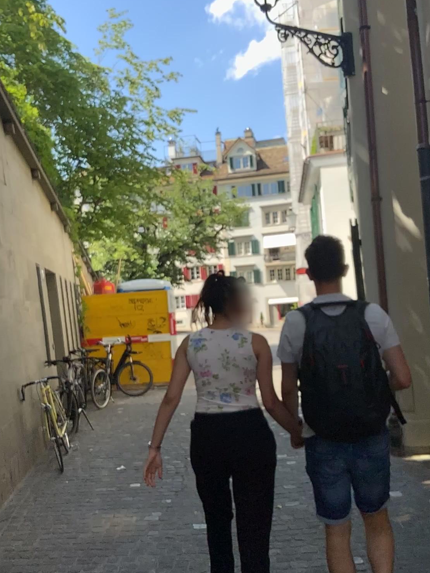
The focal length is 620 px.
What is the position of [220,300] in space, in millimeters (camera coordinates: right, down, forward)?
(23, 65, 2829)

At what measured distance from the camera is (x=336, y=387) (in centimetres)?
237

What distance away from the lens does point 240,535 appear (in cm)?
271

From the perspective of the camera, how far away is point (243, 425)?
275 cm

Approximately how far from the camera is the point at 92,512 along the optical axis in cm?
486

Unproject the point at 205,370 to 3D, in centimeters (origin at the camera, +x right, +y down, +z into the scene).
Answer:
(-4, 37, 276)

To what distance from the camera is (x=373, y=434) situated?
2.43m

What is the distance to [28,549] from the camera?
13.5 ft

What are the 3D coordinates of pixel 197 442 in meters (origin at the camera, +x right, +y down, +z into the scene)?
(-0.08, 0.70, 2.80)

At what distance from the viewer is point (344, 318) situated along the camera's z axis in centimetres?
252

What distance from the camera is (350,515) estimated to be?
277cm

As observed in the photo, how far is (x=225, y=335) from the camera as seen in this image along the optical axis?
110 inches

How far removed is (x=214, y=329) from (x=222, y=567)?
45.9 inches
